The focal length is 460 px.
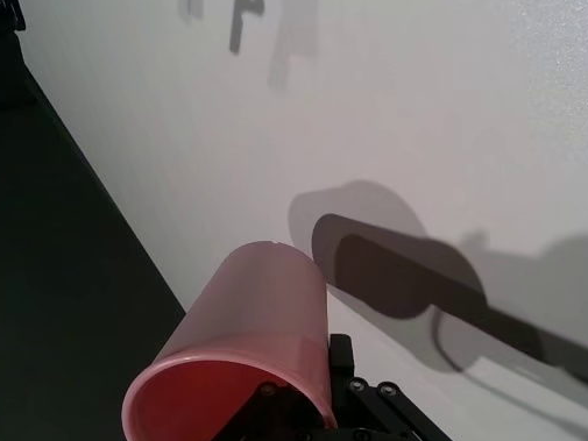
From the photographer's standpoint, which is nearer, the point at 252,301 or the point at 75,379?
the point at 252,301

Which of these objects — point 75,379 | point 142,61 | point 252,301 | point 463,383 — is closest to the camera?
point 252,301

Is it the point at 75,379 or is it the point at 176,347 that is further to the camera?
the point at 75,379

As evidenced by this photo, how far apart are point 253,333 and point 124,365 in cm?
81.6

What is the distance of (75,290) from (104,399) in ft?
0.79

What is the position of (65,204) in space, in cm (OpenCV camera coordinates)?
(-52.9, -3.8, 106.0)

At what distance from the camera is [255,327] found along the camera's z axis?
14.2cm

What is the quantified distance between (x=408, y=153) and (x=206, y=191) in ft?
0.58

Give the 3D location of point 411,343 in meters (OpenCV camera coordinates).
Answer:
(0.057, 0.060, 0.220)

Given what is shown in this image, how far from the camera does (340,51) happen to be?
0.616 feet

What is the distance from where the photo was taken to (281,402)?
0.13 metres

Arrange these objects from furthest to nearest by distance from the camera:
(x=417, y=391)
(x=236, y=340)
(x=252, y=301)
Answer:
(x=417, y=391), (x=252, y=301), (x=236, y=340)

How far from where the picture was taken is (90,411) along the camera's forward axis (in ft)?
2.59

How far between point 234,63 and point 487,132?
145 millimetres

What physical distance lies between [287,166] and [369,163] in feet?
0.19

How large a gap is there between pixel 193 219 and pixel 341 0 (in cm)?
22.1

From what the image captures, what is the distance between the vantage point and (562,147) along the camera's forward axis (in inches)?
5.35

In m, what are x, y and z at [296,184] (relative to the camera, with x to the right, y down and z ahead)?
(0.001, -0.019, 0.243)

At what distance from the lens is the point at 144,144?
1.230 feet

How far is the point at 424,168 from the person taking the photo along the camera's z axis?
0.582 feet

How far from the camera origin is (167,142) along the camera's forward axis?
343 mm

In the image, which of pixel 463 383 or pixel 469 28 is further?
pixel 463 383

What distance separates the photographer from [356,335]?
0.826 ft
